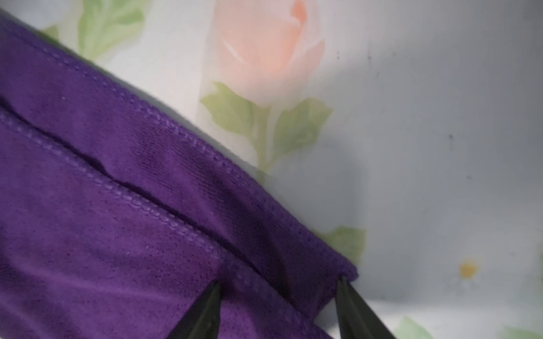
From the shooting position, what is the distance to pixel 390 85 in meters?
0.076

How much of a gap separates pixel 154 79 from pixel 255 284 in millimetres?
95

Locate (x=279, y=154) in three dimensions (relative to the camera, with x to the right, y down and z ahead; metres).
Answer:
(0.004, -0.006, 0.085)

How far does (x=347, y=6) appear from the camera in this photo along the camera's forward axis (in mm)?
72

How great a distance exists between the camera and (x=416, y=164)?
8.0 centimetres

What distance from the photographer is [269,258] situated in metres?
0.092

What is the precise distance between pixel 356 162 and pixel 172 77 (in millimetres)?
84

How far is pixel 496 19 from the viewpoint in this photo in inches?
2.69

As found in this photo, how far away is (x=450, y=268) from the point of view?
0.087 m

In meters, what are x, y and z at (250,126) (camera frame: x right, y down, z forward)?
(-0.009, -0.017, 0.084)

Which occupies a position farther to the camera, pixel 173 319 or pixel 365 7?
pixel 173 319

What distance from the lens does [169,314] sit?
102mm

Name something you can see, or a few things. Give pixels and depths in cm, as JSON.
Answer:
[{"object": "dishcloth", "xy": [111, 235], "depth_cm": 9.6}]

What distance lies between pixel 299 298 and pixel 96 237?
104mm

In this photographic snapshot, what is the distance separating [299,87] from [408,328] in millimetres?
118

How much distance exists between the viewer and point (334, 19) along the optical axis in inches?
2.88

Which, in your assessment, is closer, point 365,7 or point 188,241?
point 365,7
